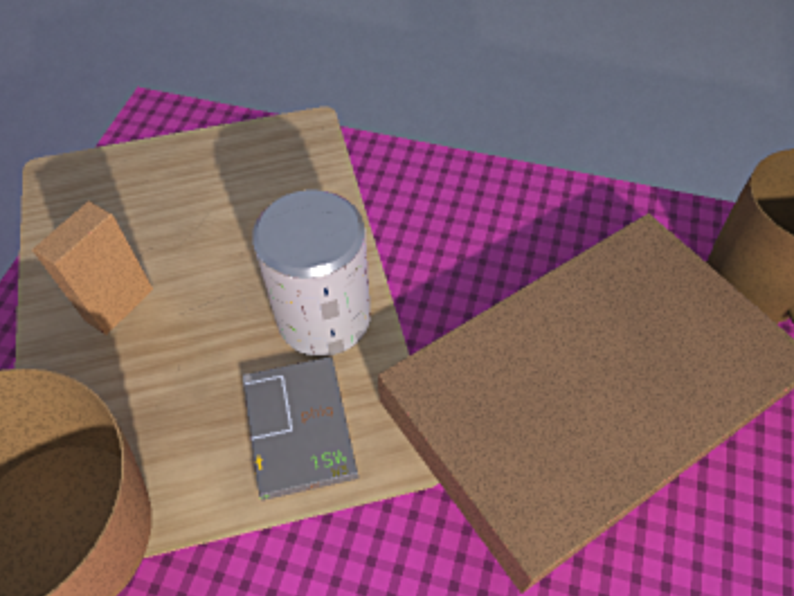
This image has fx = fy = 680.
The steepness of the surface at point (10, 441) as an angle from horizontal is 80°.
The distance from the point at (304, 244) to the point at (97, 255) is 6.3 inches.
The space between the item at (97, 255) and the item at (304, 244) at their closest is 4.2 inches.
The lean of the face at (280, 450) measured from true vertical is 90°.
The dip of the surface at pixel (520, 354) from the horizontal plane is 0°.
